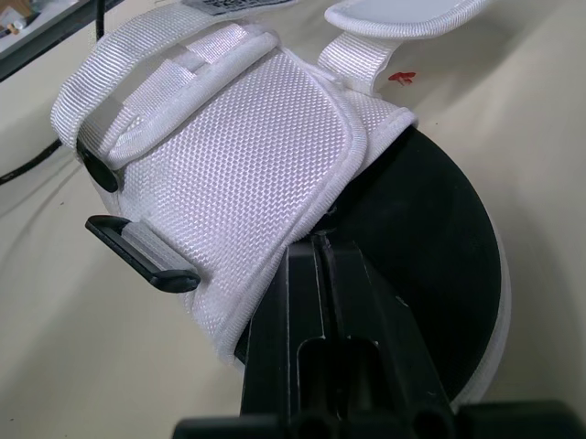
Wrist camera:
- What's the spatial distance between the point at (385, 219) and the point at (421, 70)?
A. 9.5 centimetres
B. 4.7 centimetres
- A
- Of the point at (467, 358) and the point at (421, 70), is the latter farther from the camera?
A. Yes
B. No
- A
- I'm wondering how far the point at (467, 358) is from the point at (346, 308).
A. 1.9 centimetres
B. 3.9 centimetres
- B
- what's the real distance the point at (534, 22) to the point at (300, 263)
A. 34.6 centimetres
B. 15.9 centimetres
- B
